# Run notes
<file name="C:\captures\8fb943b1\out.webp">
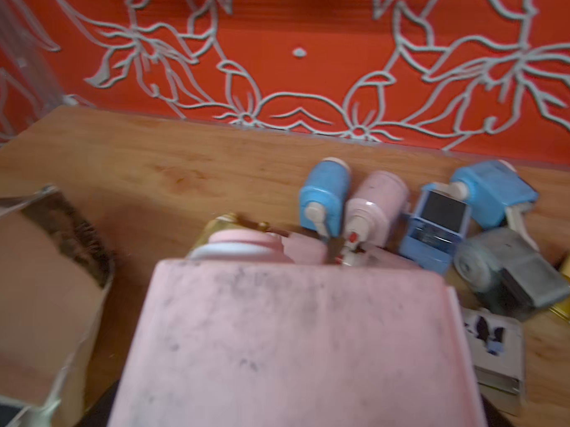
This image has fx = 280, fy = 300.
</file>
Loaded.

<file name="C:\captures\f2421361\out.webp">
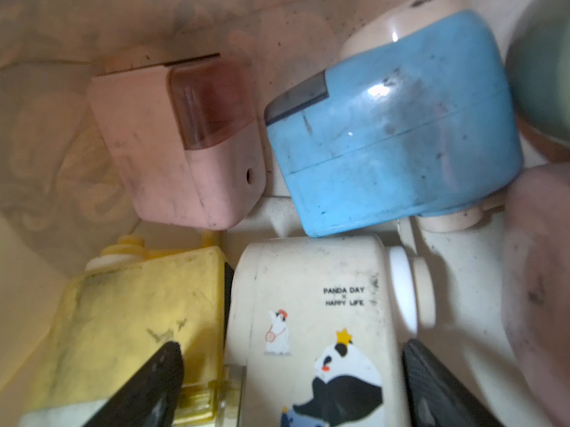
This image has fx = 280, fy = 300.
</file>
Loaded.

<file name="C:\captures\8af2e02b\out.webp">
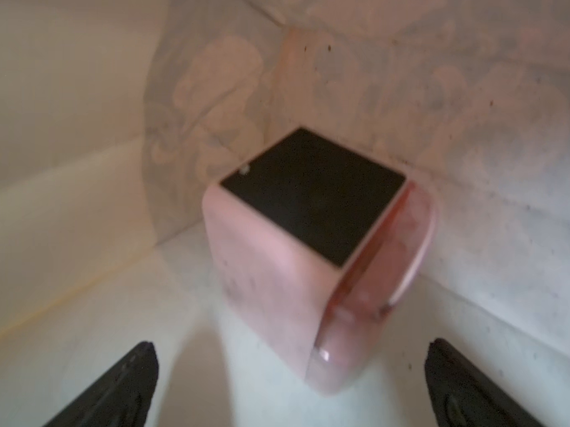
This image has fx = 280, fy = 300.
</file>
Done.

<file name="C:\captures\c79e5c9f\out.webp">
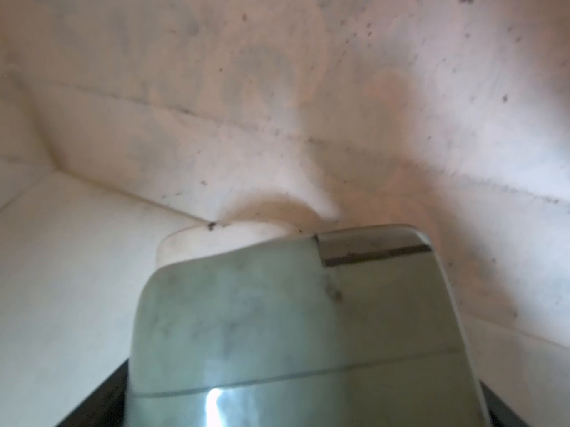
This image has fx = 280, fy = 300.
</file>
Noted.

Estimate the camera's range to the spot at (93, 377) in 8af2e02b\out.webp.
12.8 centimeters
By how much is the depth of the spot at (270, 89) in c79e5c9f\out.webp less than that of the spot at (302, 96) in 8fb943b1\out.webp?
43.7 centimeters
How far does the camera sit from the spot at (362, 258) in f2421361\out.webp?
10.5 centimeters
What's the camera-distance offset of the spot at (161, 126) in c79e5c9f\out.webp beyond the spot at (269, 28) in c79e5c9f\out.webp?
3.1 centimeters
